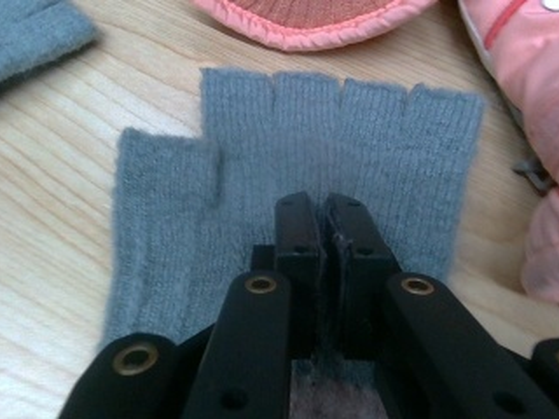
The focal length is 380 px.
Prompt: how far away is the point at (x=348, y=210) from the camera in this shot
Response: About 9.0 cm

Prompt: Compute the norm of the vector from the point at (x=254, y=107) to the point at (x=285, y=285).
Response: About 6.6 cm

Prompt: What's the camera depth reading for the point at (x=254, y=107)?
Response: About 11.6 cm

